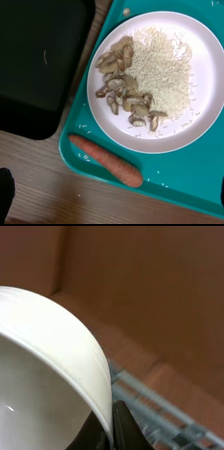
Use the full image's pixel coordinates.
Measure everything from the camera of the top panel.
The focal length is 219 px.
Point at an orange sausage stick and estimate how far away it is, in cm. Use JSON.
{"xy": [103, 160], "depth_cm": 30.3}
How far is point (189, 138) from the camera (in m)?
0.31
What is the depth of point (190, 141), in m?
0.31
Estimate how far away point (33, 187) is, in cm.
33.1
